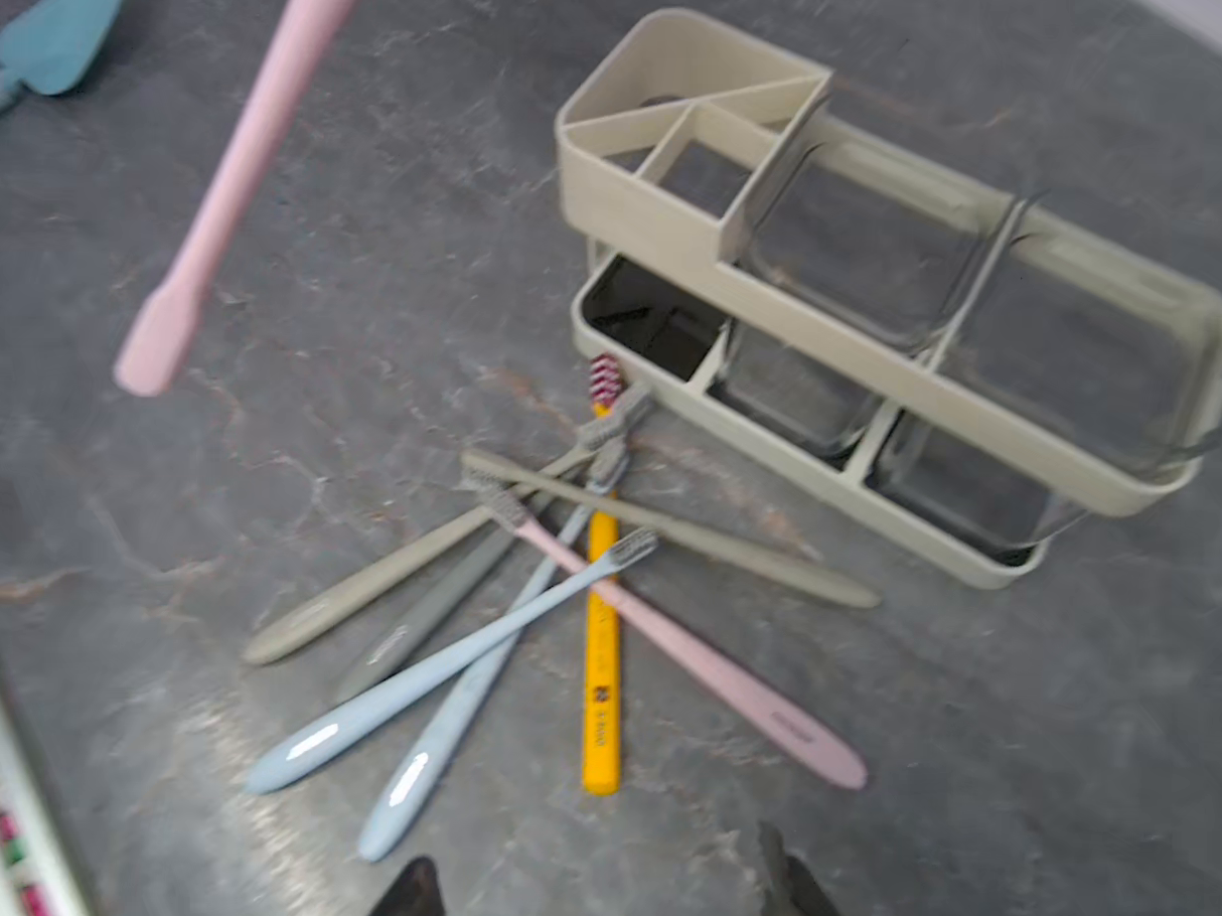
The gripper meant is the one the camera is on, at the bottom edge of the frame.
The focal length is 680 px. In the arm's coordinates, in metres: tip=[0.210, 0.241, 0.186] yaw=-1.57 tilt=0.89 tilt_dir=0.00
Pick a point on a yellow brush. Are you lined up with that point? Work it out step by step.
Yellow brush: at (602, 623)
Where the gripper would land if lowered straight down: (601, 866)
Error right in the picture: about 0.001 m
Error up in the picture: about 0.085 m
Picture right, in the arm's axes = (cos(yaw), sin(yaw)) = (cos(-1.57), sin(-1.57)) = (0.001, -1.000)
Picture up, in the arm's axes = (-sin(yaw), cos(yaw)) = (1.000, 0.001)
Move = error right * picture right + error up * picture up = 0.001 * (0.001, -1.000) + 0.085 * (1.000, 0.001) = (0.085, -0.001) m
Goal = tip + move = (0.210, 0.241) + (0.085, -0.001) = (0.295, 0.240) m
Distance to move = sqrt(0.085^2 + (-0.001)^2) = 0.085 m
Lined up (within 0.02 m)? 0.085 >= 0.02, so no
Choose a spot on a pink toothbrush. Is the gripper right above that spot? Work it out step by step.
Pink toothbrush: at (736, 687)
Where the gripper would land if lowered straight down: (601, 866)
Error right in the picture: about 0.055 m
Error up in the picture: about 0.062 m
Picture right, in the arm's axes = (cos(yaw), sin(yaw)) = (cos(-1.57), sin(-1.57)) = (0.001, -1.000)
Picture up, in the arm's axes = (-sin(yaw), cos(yaw)) = (1.000, 0.001)
Move = error right * picture right + error up * picture up = 0.055 * (0.001, -1.000) + 0.062 * (1.000, 0.001) = (0.062, -0.055) m
Goal = tip + move = (0.210, 0.241) + (0.062, -0.055) = (0.272, 0.186) m
Distance to move = sqrt(0.062^2 + (-0.055)^2) = 0.083 m
Lined up (within 0.02 m)? 0.083 >= 0.02, so no
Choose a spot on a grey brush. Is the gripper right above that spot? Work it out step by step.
Grey brush: at (394, 569)
Where the gripper would land if lowered straight down: (601, 866)
Error right in the picture: about -0.090 m
Error up in the picture: about 0.109 m
Picture right, in the arm's axes = (cos(yaw), sin(yaw)) = (cos(-1.57), sin(-1.57)) = (0.001, -1.000)
Picture up, in the arm's axes = (-sin(yaw), cos(yaw)) = (1.000, 0.001)
Move = error right * picture right + error up * picture up = -0.090 * (0.001, -1.000) + 0.109 * (1.000, 0.001) = (0.109, 0.090) m
Goal = tip + move = (0.210, 0.241) + (0.109, 0.090) = (0.319, 0.331) m
Distance to move = sqrt(0.109^2 + 0.090^2) = 0.141 m
Lined up (within 0.02 m)? 0.141 >= 0.02, so no
